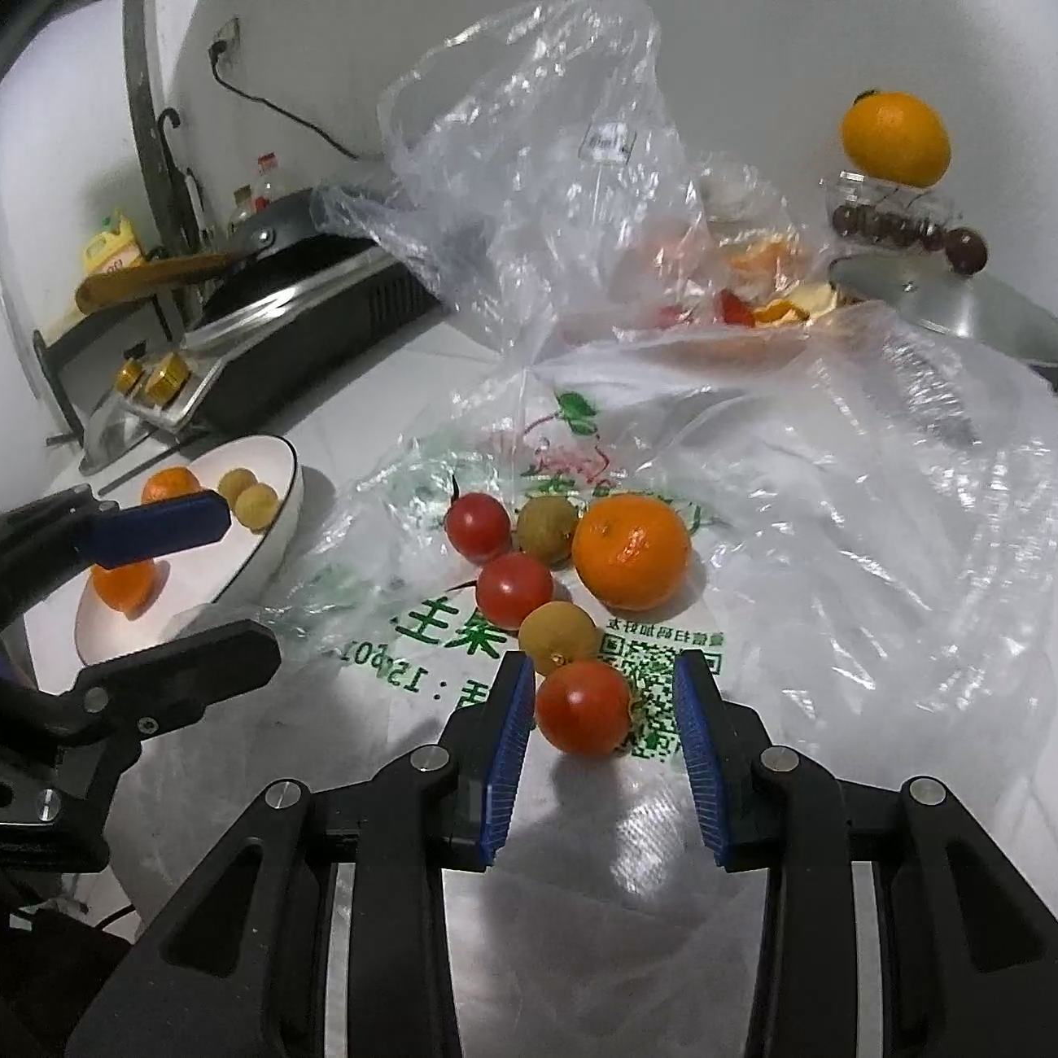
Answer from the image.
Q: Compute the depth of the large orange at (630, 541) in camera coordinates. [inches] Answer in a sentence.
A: Looking through the camera, the large orange at (630, 541) is about 6.3 inches away.
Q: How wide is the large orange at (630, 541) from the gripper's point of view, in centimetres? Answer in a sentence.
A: In reality, the large orange at (630, 541) is 3.9 centimetres wide.
